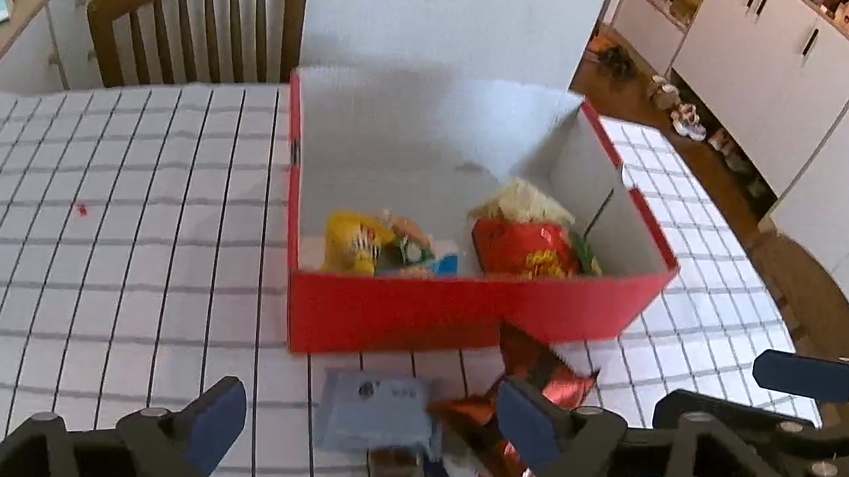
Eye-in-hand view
[request] If the photo is rotated 90 degrees clockwise, which ends up farther right: the pale blue packet at (375, 412) or the yellow pack?
[reply] the yellow pack
[request] If the photo is trimmed a little at a time from the bottom, which of the pale blue packet at (375, 412) or the yellow pack gets cut off first?
[reply] the pale blue packet
